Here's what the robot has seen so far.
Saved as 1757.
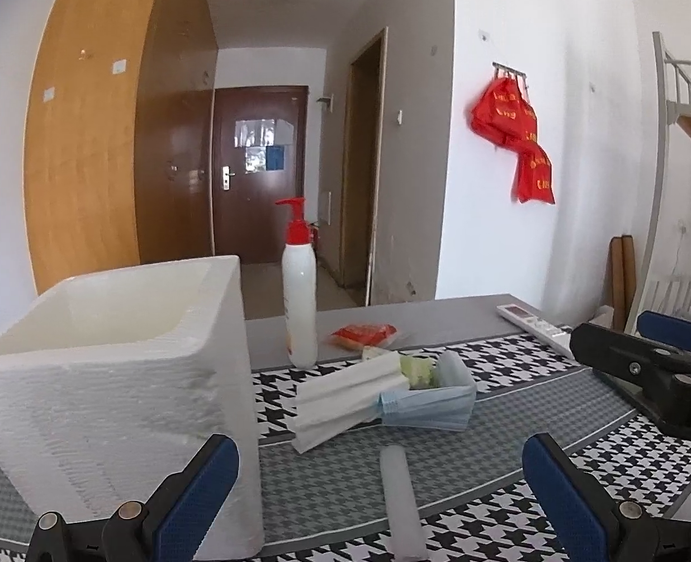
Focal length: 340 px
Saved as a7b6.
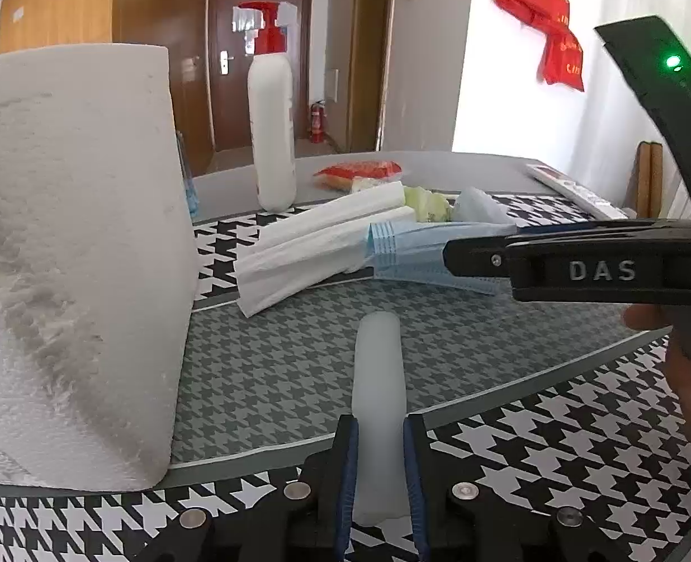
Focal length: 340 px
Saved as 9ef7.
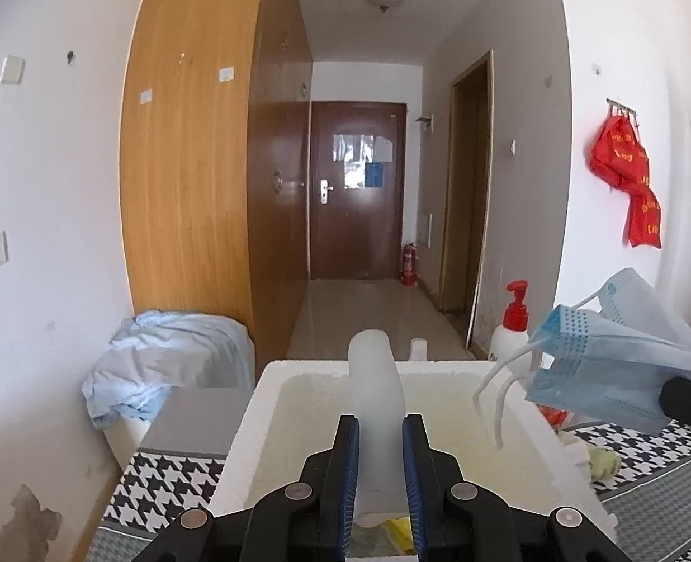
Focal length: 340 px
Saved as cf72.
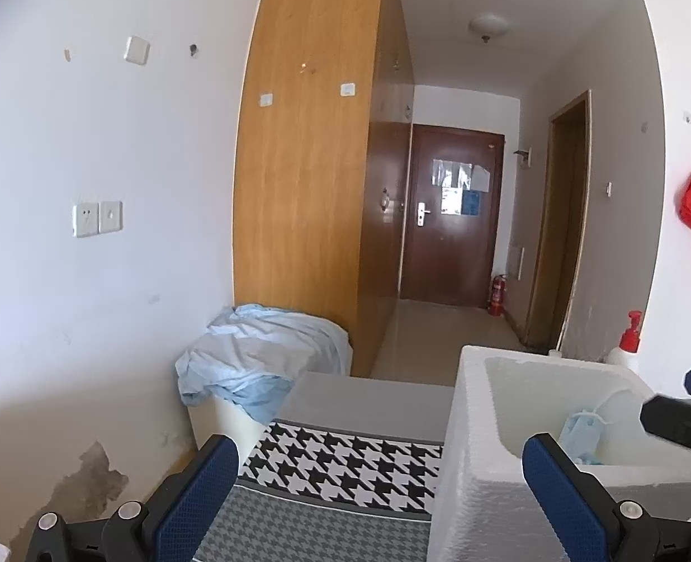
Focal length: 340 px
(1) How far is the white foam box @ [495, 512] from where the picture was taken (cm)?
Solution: 12.8 cm
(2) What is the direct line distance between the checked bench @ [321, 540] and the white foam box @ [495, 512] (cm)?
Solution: 19.1 cm
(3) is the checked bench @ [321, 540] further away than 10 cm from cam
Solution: yes
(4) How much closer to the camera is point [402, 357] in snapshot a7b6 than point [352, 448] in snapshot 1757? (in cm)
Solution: 12.0 cm
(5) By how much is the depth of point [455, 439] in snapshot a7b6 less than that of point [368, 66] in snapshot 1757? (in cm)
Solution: 222.6 cm
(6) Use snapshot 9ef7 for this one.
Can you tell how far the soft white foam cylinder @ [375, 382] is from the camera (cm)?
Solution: 13.9 cm
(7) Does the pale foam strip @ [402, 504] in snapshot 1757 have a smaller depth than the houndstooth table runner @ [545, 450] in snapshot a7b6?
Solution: no
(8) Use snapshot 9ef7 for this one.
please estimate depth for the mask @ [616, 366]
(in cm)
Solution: 10.2 cm
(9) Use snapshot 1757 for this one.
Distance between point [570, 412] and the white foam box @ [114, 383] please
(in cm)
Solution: 41.3 cm
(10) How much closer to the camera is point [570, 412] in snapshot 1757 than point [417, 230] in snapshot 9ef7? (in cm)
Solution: 339.8 cm
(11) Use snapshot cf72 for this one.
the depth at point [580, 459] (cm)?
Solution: 21.7 cm
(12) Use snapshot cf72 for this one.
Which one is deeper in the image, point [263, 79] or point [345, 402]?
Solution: point [263, 79]
